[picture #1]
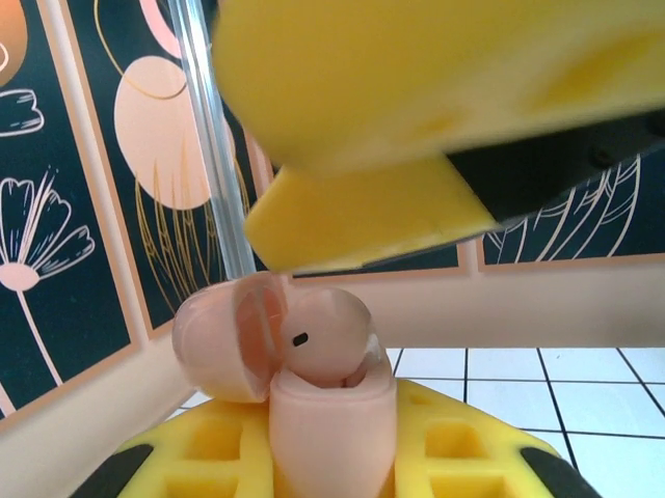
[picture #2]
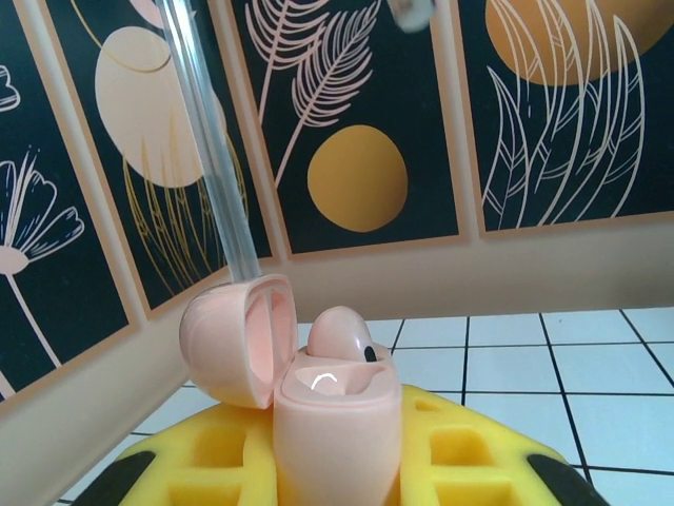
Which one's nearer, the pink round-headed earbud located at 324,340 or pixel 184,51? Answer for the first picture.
The pink round-headed earbud located at 324,340.
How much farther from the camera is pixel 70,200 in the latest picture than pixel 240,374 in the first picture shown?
45.3 centimetres.
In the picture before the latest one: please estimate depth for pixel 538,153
Around 11.0 centimetres.
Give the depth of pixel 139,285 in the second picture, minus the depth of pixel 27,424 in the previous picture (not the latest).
16.6 centimetres.
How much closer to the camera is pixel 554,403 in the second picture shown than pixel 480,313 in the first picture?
27.2 centimetres.
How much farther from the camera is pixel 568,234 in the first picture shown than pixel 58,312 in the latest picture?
13.6 centimetres.
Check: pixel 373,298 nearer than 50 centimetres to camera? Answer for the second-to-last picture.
No.
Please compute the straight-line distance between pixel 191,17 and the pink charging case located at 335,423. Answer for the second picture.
Around 81.6 centimetres.
